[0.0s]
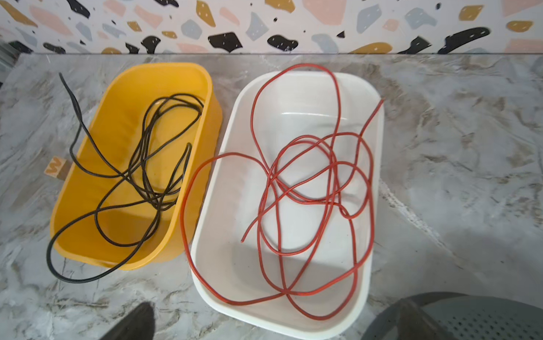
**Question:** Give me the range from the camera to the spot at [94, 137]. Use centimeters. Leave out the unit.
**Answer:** 33.1

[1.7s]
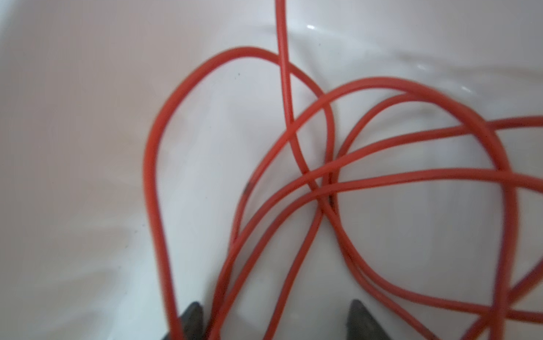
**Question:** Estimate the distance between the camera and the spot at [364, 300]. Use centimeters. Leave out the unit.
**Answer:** 9.8

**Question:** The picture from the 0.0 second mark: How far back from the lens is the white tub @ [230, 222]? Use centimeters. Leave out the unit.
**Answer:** 29.1

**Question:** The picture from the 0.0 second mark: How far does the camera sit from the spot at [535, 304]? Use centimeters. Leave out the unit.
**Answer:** 21.9

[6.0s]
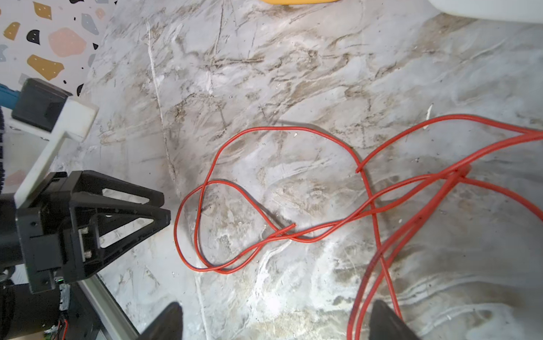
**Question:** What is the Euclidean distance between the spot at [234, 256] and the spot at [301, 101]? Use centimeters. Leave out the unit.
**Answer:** 15.9

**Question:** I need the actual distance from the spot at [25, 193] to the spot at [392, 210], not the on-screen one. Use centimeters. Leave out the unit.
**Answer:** 28.2

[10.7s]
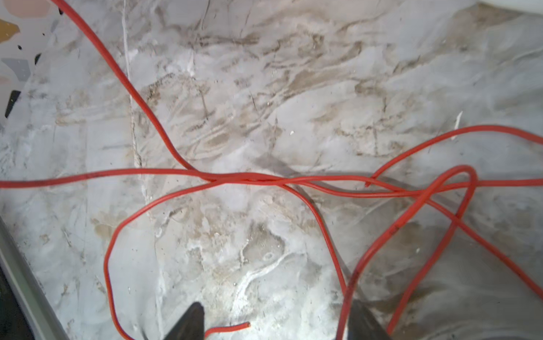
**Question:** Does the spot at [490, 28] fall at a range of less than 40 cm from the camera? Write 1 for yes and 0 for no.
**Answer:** 1

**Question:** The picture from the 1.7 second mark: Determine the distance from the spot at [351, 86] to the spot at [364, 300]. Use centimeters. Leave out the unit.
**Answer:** 8.1

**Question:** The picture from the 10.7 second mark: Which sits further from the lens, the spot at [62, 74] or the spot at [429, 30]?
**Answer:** spot at [62, 74]

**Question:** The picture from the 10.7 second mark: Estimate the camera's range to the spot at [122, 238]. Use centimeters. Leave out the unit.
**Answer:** 25.2

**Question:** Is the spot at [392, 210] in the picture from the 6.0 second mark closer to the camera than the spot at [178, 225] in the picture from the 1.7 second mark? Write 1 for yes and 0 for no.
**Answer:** 0

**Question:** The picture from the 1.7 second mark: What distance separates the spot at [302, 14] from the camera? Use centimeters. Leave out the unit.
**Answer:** 9.4

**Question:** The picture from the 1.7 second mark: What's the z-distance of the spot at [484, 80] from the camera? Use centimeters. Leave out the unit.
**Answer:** 9.1

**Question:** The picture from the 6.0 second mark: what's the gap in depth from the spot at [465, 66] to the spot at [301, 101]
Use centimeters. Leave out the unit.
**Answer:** 6.5

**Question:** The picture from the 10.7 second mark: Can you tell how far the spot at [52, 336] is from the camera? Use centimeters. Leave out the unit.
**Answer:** 26.3

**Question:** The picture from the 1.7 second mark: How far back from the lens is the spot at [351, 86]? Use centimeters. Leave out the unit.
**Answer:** 10.1

